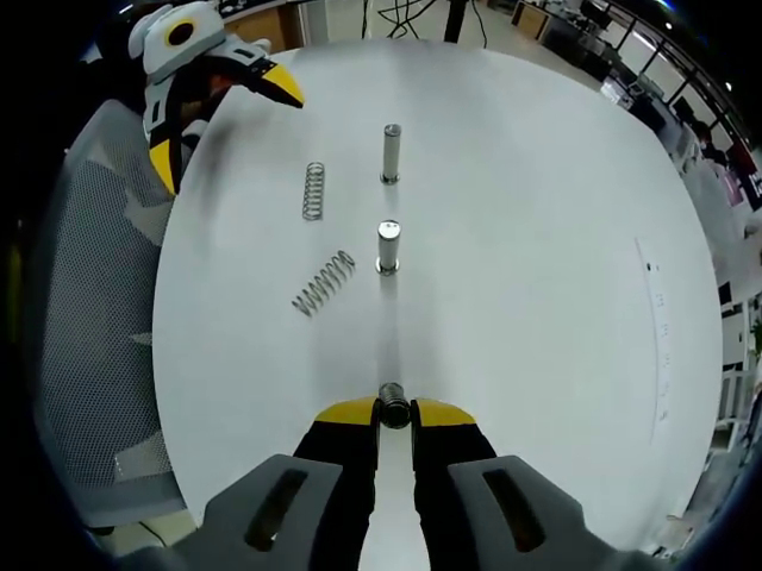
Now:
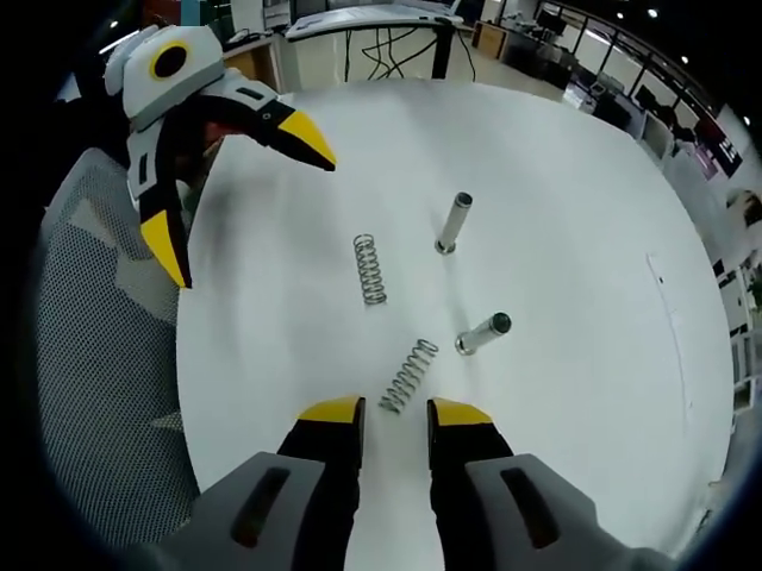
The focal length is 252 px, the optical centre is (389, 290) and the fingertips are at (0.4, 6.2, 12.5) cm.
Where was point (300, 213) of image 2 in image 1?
[279, 145]
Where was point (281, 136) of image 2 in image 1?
[264, 83]
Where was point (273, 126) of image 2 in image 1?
[258, 77]
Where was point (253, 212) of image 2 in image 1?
[246, 144]
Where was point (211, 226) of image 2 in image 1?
[210, 154]
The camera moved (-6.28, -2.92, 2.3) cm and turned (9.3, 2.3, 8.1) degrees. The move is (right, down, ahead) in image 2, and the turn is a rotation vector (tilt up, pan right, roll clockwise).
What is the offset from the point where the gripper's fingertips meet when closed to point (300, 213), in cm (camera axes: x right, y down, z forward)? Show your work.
Same point in image 1: (279, 145)
Lens distortion: too large to triangulate
Estimated depth ≈ 20.9 cm
Right of the camera ≈ -8.0 cm
Down from the camera ≈ -6.9 cm
Offset = (right, down, depth) - fingertips = (-8.0, -6.9, 20.9) - (0.4, 6.2, 12.5) = (-8.4, -13.1, 8.4) cm
Is that point where the fingertips would close? no
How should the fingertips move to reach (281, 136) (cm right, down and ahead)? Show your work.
Same point in image 1: (264, 83)
Lens distortion: too large to triangulate
Estimated depth ≈ 13.8 cm
Right of the camera ≈ -7.4 cm
Down from the camera ≈ -10.6 cm
Offset = (right, down, depth) - fingertips = (-7.4, -10.6, 13.8) - (0.4, 6.2, 12.5) = (-7.8, -16.8, 1.3) cm
Is that point where the fingertips would close? no
